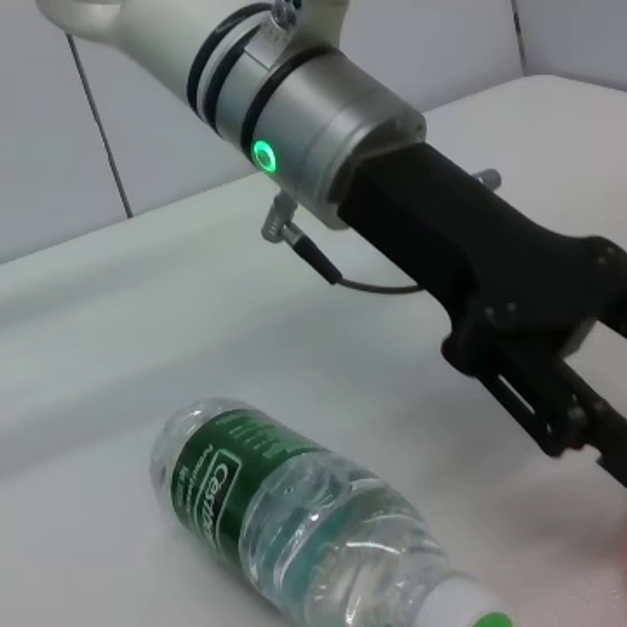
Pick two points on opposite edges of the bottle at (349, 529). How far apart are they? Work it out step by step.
Physical span: about 6.4 cm
Edges: (279, 614), (387, 484)
Apparent span = sqrt((387 - 279)^2 + (614 - 484)^2) = 169 px
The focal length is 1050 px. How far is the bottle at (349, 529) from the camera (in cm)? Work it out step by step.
Distance from the camera = focal length * physical span / apparent span = 1050 * 6.4 / 169 = 39.8 cm
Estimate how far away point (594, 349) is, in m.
0.535
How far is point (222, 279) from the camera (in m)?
0.757
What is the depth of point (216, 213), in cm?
89.4
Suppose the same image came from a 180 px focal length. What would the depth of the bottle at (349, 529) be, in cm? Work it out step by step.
Distance from the camera = focal length * physical span / apparent span = 180 * 6.4 / 169 = 6.8 cm
